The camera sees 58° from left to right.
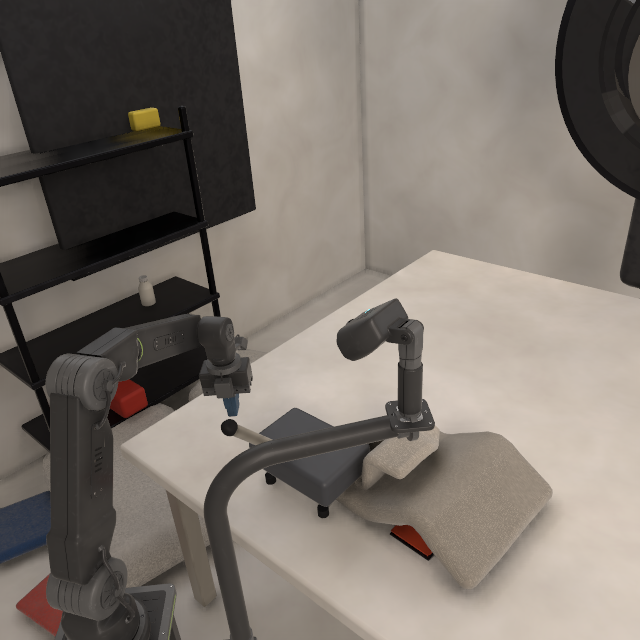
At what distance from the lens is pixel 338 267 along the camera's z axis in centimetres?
409.9

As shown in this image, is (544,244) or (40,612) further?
(544,244)

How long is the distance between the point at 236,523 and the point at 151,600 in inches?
15.39

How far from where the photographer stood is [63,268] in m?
2.25

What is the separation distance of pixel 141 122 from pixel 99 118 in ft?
0.58

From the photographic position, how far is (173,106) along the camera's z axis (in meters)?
2.63

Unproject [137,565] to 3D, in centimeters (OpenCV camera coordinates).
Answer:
(-62.7, 84.3, 198.7)

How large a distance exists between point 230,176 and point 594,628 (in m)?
2.51

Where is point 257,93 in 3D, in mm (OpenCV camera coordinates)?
(-336, -1216, 3106)

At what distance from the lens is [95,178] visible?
2446 millimetres

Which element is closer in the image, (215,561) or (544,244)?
(215,561)

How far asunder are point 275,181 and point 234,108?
0.58 m

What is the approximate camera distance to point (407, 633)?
1129mm

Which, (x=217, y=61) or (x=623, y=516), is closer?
(x=623, y=516)

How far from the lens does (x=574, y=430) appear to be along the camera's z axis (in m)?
1.60

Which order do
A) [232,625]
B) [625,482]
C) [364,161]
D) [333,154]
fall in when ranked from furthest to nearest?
1. [364,161]
2. [333,154]
3. [625,482]
4. [232,625]

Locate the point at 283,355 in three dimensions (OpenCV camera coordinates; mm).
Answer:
(-128, 125, 2034)

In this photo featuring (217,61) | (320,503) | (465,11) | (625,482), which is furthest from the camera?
(465,11)

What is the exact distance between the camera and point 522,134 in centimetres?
317.7

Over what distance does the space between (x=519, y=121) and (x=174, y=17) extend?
1853 mm

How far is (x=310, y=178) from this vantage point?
3.62 meters

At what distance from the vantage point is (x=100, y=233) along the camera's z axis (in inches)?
99.75

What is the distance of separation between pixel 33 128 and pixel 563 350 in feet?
6.89
